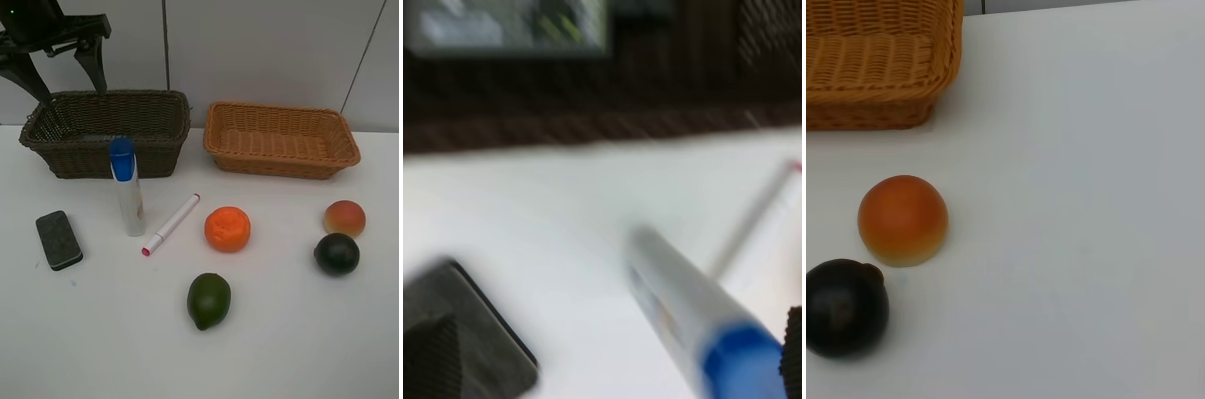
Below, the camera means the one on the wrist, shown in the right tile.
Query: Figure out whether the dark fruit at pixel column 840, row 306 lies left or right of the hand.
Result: Left
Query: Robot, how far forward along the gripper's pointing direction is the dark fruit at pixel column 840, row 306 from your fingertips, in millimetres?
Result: 215 millimetres
